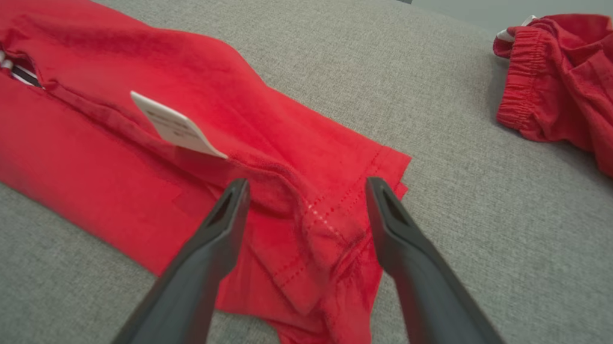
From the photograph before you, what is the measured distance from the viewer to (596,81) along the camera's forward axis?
0.168 metres

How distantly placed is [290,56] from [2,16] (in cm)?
19.7

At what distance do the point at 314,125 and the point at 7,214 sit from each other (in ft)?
0.546

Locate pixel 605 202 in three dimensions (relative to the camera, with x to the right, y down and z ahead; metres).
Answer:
(0.183, 0.019, 0.180)

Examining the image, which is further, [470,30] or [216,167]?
[470,30]

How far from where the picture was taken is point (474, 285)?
143mm

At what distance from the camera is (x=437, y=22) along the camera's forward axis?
307 mm

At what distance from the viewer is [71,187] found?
0.478 feet

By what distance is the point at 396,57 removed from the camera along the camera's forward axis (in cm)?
24.1

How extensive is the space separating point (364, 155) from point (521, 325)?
107 millimetres

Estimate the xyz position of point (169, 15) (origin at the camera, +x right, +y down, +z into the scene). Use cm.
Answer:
(-11.6, -13.3, 23.7)

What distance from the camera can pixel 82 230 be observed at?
140mm

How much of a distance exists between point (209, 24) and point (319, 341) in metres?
0.236

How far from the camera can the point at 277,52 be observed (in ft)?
0.723

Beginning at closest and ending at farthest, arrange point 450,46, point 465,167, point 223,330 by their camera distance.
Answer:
point 223,330 → point 465,167 → point 450,46

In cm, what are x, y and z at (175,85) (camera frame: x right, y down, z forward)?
(-7.7, -5.1, 16.8)

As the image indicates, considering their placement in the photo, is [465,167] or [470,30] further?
[470,30]

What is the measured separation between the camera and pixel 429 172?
0.574ft

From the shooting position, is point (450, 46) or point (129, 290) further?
point (450, 46)

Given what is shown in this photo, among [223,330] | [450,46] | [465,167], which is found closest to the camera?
[223,330]

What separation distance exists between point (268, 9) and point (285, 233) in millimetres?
217

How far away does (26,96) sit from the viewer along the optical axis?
0.541ft

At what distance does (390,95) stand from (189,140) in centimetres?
14.5
